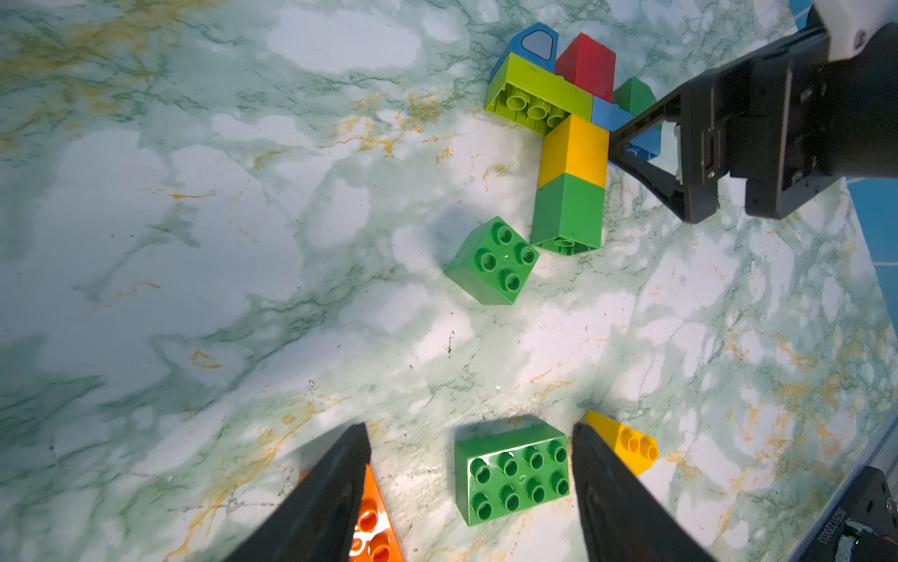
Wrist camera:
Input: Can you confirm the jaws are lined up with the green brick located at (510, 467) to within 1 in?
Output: nope
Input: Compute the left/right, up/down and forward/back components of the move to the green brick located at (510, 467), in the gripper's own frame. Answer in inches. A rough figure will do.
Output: 1 in right, 3 in down and 2 in forward
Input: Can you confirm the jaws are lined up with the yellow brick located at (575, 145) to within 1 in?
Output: nope
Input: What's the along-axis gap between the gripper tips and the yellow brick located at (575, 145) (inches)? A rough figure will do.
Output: roughly 6 in
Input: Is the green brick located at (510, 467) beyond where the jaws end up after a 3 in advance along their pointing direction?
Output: nope
